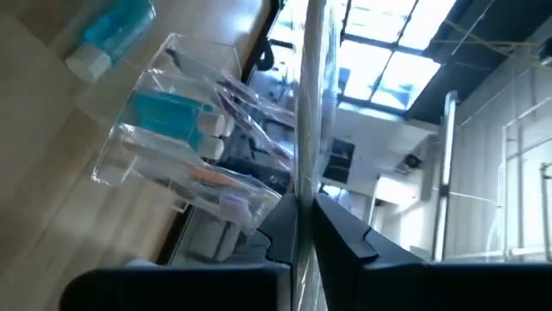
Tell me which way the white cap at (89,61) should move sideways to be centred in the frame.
Right

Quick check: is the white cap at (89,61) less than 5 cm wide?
Yes

